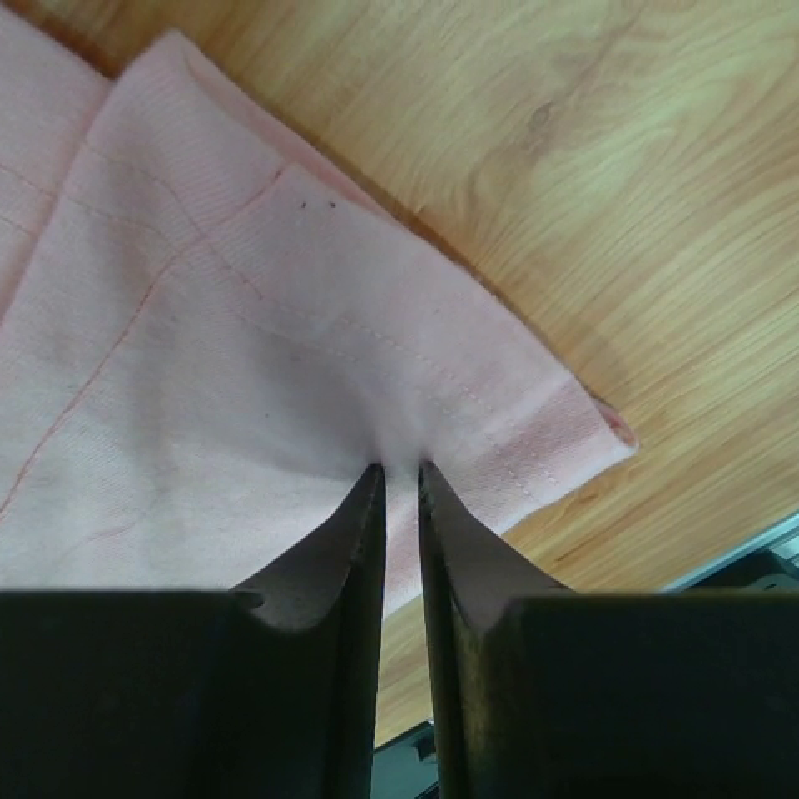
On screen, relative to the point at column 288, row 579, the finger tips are higher.
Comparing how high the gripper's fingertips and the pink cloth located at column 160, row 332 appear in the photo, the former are lower.
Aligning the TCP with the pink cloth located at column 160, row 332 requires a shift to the left.
